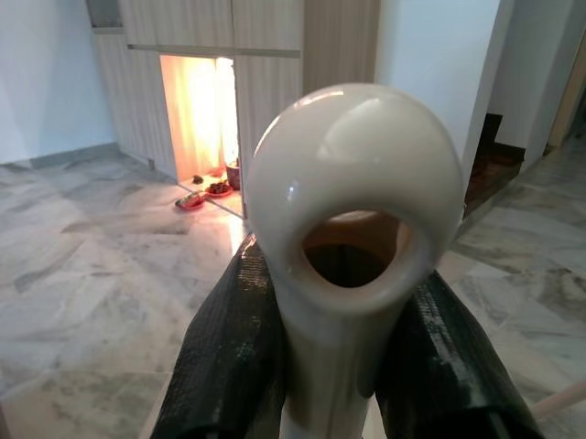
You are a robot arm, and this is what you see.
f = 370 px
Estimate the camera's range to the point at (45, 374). Approximately 101.6cm
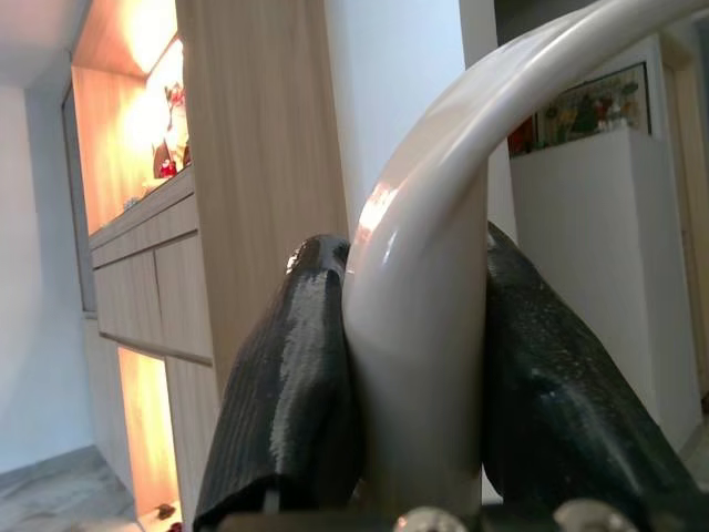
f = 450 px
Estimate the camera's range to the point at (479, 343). Approximately 6.3cm
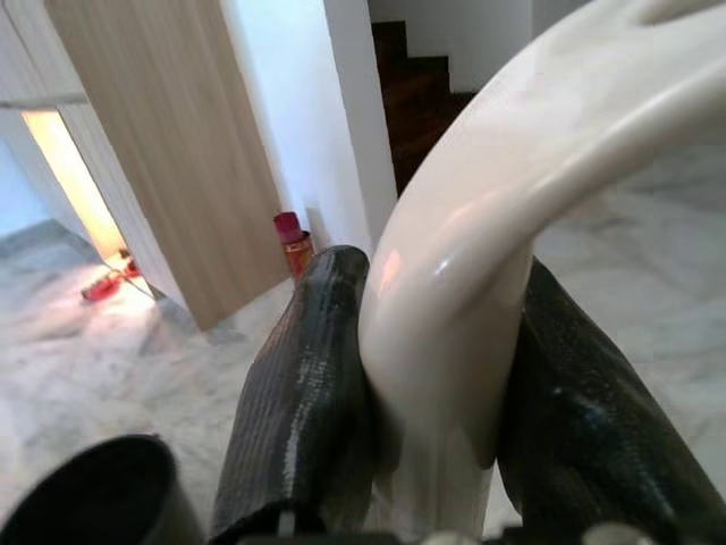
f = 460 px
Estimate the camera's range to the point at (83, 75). Approximately 111.3cm
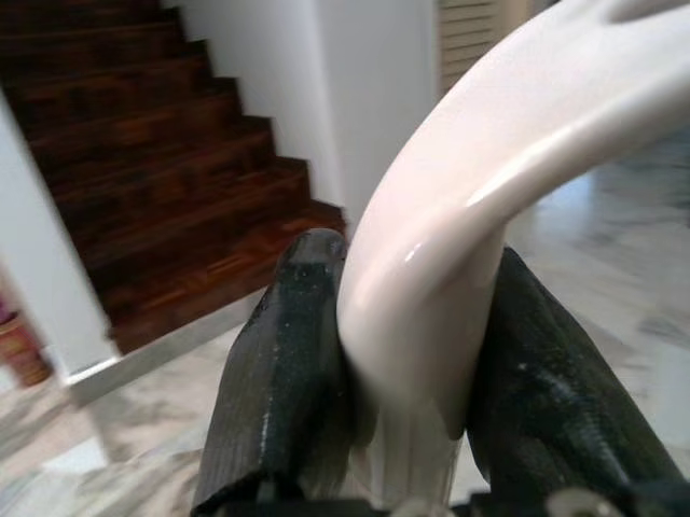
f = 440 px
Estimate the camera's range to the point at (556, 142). Approximately 6.9cm
